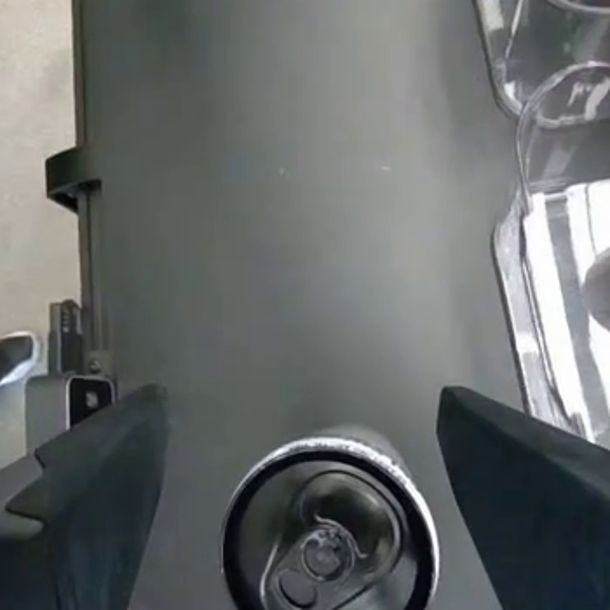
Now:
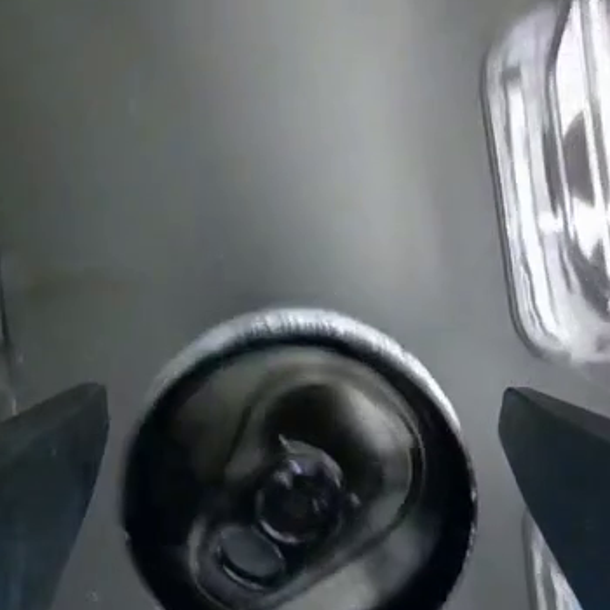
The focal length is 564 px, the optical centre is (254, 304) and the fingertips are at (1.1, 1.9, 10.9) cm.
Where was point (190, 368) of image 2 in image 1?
[261, 470]
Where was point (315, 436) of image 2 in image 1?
[337, 515]
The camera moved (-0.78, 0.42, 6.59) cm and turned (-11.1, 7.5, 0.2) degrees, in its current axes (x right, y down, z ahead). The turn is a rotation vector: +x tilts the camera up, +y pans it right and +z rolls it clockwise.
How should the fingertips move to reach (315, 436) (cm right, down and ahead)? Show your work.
In image 1: (337, 515)
Lens distortion: small
Without the rotation = (337, 515) rotated by (11.1, -7.5, -0.2) degrees = (261, 396)
Shift in x = 261 - 315 = -54 px
Pixels from centre = 261 - 254 = 7 px
Depth = (focal length * move right - pixels from centre * move ahead) / shift = (564 * (-0.78) - 7 * 6.59) / (-54) = (-439.92 - 46.13) / (-54) = -486.05 / (-54) = 9.0 cm
Right of the camera = (x - centre x) * depth / focal length = (315 - 254) * 9.0 / 564 = 1.0 cm
Down from the camera = (y - centre y) * depth / focal length = (436 - 304) * 9.0 / 564 = 2.1 cm
Offset = (right, down, depth) - fingertips = (1.0, 2.1, 9.0) - (1.1, 1.9, 10.9) = (-0.1, 0.2, -1.9) cm
Is that point where the fingertips would close? yes
